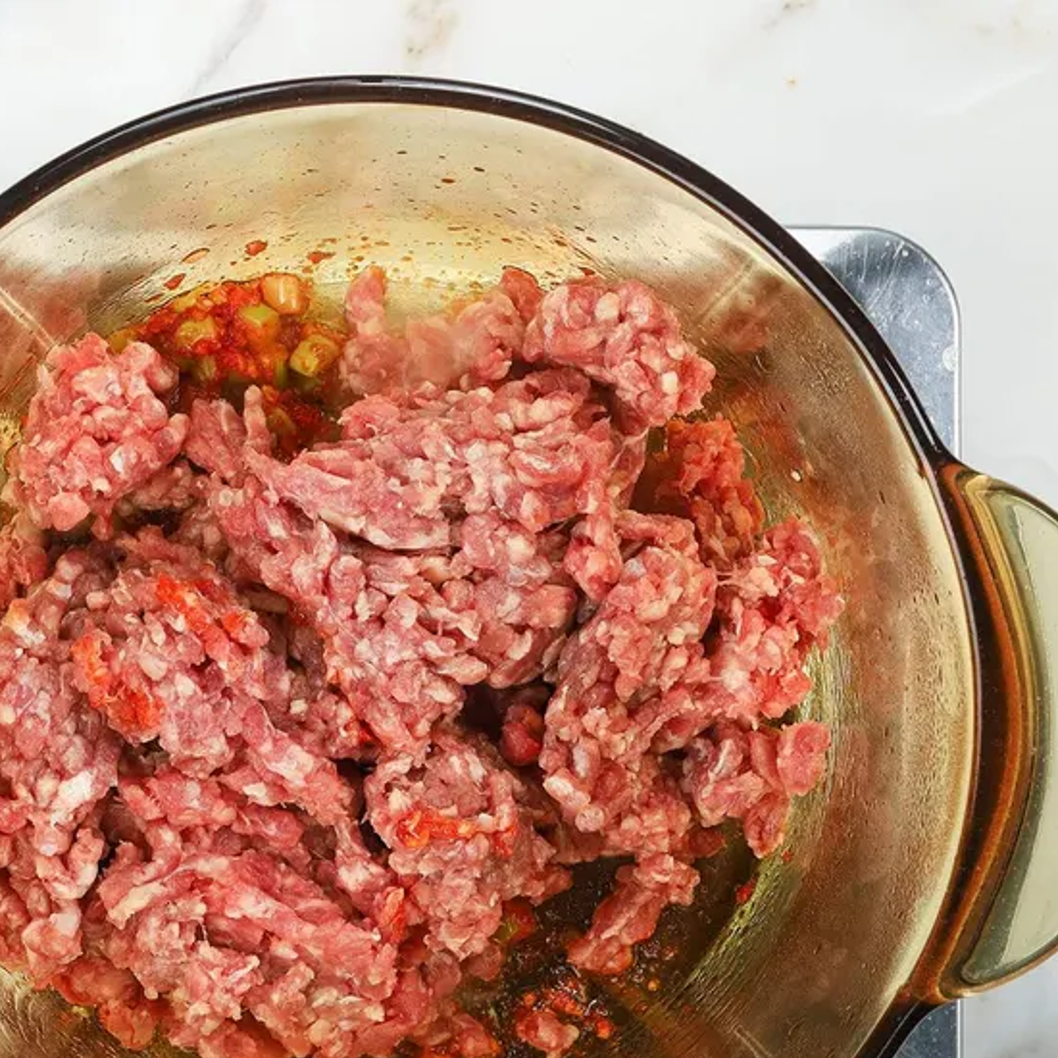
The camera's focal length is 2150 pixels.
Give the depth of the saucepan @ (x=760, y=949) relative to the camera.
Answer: Depth: 0.460 m.
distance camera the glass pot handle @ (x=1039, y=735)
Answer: 0.410 m, roughly.
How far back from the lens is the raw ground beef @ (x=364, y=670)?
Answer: 0.437 m.
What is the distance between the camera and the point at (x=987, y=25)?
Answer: Somewhere near 0.571 m.
